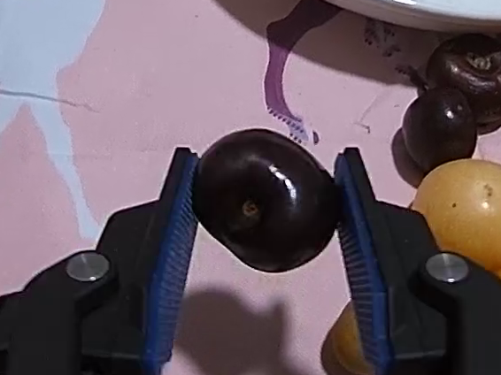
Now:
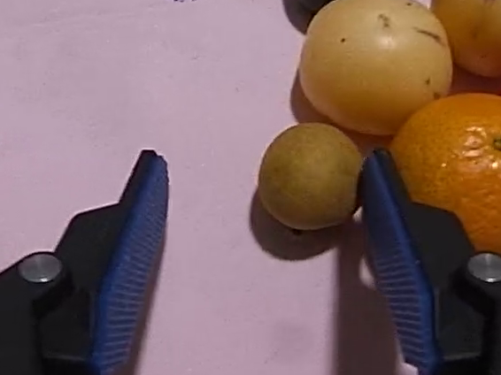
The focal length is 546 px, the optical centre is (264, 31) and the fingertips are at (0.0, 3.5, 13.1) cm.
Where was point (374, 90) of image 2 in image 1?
[475, 248]
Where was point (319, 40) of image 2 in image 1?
[433, 201]
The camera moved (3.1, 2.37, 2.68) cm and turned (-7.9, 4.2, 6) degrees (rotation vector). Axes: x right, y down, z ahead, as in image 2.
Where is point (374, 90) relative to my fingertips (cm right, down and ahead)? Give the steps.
Same point in image 1: (475, 248)
Lens distortion: too large to triangulate
Estimated depth ≈ 13.6 cm
Right of the camera = (x - centre x) * depth / focal length = (374 - 264) * 13.6 / 546 = 2.7 cm
Down from the camera = (y - centre y) * depth / focal length = (90 - 31) * 13.6 / 546 = 1.5 cm
Offset = (right, down, depth) - fingertips = (2.7, 1.5, 13.6) - (0.0, 3.5, 13.1) = (2.7, -2.0, 0.5) cm
If I closed now, would that point be between the fingertips? maybe
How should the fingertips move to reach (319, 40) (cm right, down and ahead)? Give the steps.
Same point in image 1: (433, 201)
Lens distortion: too large to triangulate
Estimated depth ≈ 14.4 cm
Right of the camera = (x - centre x) * depth / focal length = (319 - 264) * 14.4 / 546 = 1.5 cm
Down from the camera = (y - centre y) * depth / focal length = (40 - 31) * 14.4 / 546 = 0.2 cm
Offset = (right, down, depth) - fingertips = (1.5, 0.2, 14.4) - (0.0, 3.5, 13.1) = (1.5, -3.3, 1.3) cm
If I closed now, would that point be between the fingertips? no
